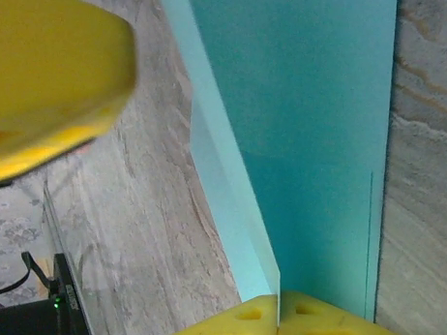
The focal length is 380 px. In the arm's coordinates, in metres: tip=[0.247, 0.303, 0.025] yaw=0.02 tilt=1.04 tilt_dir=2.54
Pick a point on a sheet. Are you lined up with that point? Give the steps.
Sheet: at (311, 81)
Where the gripper would land if lowered straight down: (309, 305)
Offset right in the image ~ 0.018 m
Offset up in the image ~ 0.053 m
Image right, in the arm's axes = (cos(yaw), sin(yaw)) = (cos(0.02), sin(0.02)) = (1.000, 0.020)
Image up, in the arm's axes = (-sin(yaw), cos(yaw)) = (-0.020, 1.000)
Move = offset right * image right + offset up * image up = 0.018 * (1.000, 0.020) + 0.053 * (-0.020, 1.000) = (0.017, 0.053) m
Goal = tip + move = (0.247, 0.303) + (0.017, 0.053) = (0.264, 0.356) m
Length of the move = sqrt(0.017**2 + 0.053**2) = 0.056 m
Lined up (within 0.02 m)? 0.056 >= 0.02, so no
